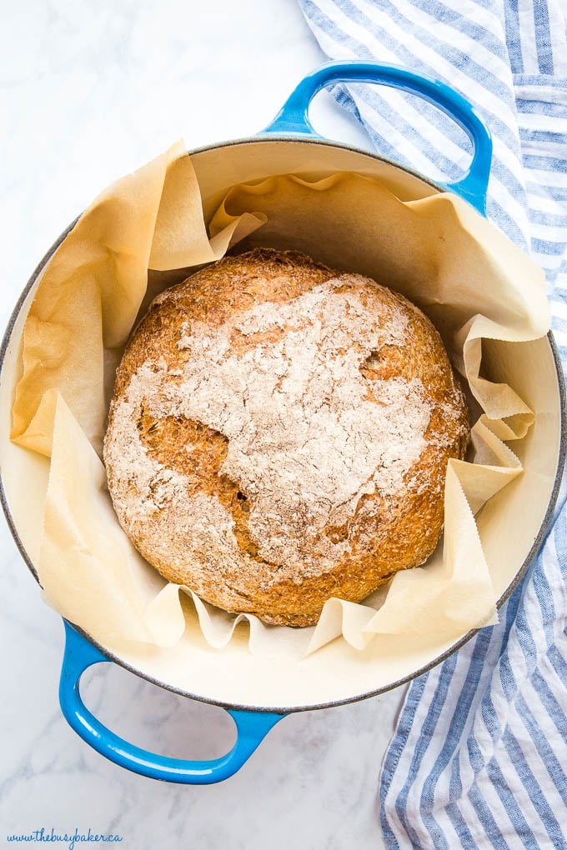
**Question:** Looking at this photo, what's the depth of the pot handle at 406,83?
A: 371 millimetres
B: 524 millimetres
C: 263 millimetres
**Answer:** B

**Question:** Depth estimate for the crusty bread loaf at 283,435, please.
A: 214 millimetres
B: 343 millimetres
C: 548 millimetres
**Answer:** C

**Question:** Am I right that the surface at 434,707 is closer to the camera than the surface at 516,327, or not?
A: No
B: Yes
**Answer:** A

